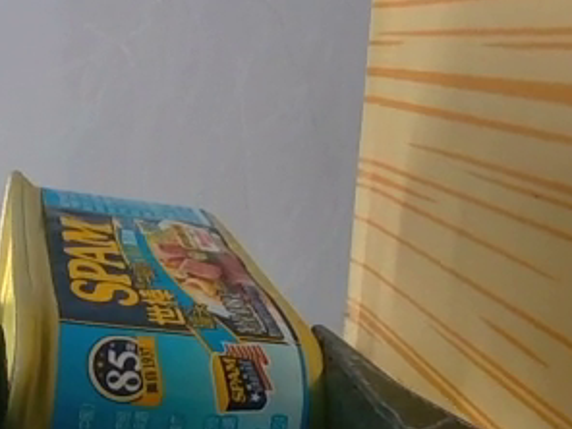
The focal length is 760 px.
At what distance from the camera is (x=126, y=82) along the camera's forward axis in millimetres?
683

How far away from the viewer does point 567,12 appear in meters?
0.14

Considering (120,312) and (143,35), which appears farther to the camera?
(143,35)

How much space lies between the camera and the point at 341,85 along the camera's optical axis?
2.450ft

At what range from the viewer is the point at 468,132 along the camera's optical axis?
0.17m

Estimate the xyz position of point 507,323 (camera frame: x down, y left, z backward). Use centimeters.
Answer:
(2.2, -4.4, -16.1)

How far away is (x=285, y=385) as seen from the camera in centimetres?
11.6

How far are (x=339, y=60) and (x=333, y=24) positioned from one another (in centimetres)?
3.4

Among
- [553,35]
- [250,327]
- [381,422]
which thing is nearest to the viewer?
[381,422]

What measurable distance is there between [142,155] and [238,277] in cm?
58.1

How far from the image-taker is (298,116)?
0.74 m

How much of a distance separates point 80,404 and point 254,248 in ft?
2.17

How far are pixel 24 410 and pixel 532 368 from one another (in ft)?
0.32

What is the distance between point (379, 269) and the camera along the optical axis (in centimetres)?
22.0

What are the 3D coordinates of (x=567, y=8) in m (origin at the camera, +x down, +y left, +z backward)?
(-0.035, -0.048, -0.142)

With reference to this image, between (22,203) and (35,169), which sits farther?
(35,169)

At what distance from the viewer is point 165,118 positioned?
70.3 cm
